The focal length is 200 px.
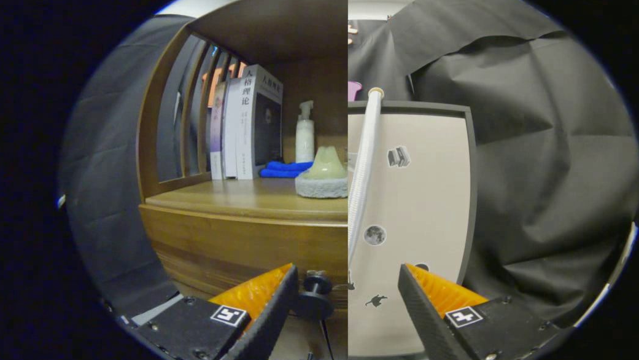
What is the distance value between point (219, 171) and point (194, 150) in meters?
0.076

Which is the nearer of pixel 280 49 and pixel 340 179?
pixel 340 179

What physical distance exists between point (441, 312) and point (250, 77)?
0.454 meters

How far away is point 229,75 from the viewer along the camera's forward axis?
388 mm

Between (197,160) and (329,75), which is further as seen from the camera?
(329,75)

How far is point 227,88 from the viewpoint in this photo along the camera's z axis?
339 millimetres

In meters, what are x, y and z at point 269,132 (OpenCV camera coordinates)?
(-0.115, -0.122, 0.427)

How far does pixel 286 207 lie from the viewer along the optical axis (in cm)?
16.2

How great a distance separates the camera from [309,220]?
0.485 feet

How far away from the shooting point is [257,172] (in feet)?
1.227

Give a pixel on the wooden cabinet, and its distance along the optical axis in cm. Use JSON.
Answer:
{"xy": [243, 242], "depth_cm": 15.7}

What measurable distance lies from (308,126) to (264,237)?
35.2cm

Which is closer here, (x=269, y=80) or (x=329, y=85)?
(x=269, y=80)

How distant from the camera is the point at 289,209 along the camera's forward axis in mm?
158

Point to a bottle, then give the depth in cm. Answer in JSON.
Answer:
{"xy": [304, 132], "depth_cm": 44.4}

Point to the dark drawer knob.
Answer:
(315, 297)

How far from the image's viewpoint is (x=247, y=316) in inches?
2.62

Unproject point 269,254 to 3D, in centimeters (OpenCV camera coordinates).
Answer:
(-4.5, 7.1, 15.3)

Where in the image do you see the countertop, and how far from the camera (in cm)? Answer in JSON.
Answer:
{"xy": [249, 198], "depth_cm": 19.6}

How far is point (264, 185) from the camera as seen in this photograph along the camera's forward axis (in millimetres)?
279

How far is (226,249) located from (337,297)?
0.370ft
